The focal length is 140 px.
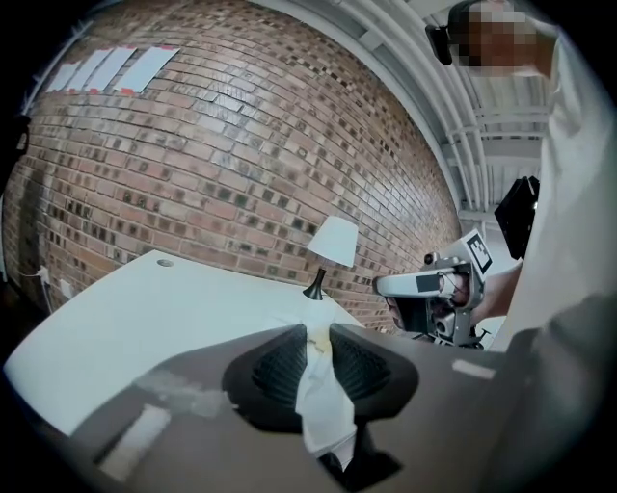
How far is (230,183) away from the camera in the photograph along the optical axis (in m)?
0.49

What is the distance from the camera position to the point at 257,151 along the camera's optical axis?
1.658ft

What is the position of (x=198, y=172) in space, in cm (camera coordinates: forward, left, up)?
(42.5, 43.2, 29.8)

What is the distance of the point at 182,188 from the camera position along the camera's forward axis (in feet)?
1.35

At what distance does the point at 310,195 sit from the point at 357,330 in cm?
65.0

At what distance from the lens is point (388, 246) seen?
101.3cm

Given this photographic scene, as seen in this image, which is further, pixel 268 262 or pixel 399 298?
pixel 268 262

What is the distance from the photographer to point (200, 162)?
417mm

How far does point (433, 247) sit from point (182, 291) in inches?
84.98

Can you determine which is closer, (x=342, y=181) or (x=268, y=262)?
(x=268, y=262)

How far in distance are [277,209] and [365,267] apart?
2.207 ft

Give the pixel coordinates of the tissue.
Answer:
[327, 409]

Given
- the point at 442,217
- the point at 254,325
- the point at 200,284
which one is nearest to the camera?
the point at 254,325

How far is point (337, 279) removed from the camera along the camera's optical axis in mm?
847

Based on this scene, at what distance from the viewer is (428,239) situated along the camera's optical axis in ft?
4.43

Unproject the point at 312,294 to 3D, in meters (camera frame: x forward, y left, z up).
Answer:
(0.626, 0.000, -0.188)

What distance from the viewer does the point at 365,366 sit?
2.54 inches

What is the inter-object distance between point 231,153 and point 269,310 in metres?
0.59
